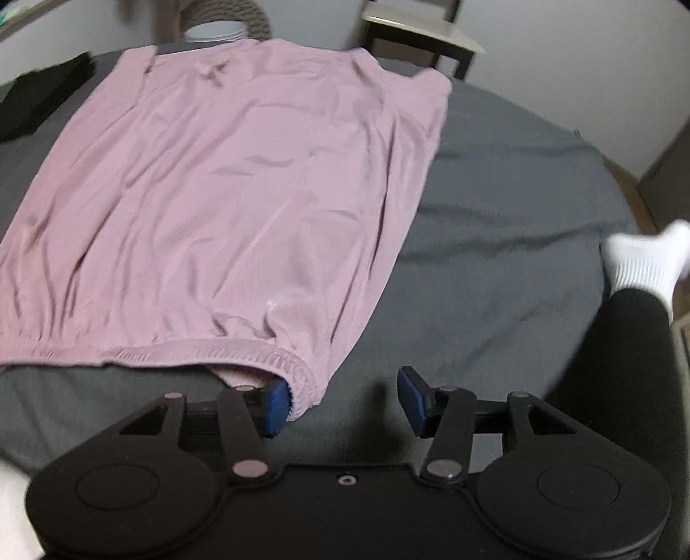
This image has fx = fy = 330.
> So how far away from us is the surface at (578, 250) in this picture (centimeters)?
29.3 cm
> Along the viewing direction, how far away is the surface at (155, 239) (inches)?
7.7 in
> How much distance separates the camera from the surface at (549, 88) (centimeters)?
125.8 cm
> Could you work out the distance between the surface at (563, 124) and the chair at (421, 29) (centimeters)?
111.7 cm
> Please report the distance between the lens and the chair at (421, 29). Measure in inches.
33.6 in
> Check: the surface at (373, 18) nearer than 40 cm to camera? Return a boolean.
False
